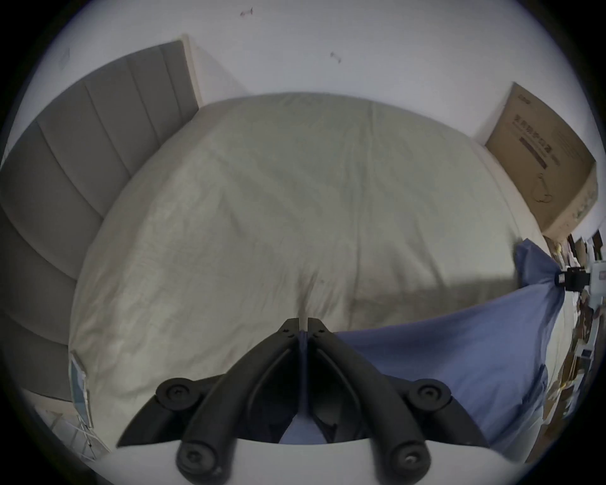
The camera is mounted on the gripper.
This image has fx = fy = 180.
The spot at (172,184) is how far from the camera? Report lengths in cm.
27.4 centimeters
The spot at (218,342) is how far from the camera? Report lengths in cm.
15.5 centimeters
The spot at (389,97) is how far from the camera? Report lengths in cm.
53.0 centimeters
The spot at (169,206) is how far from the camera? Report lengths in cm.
24.6 centimeters
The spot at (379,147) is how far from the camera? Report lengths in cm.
33.1 centimeters
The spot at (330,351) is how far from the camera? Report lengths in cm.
7.1 centimeters
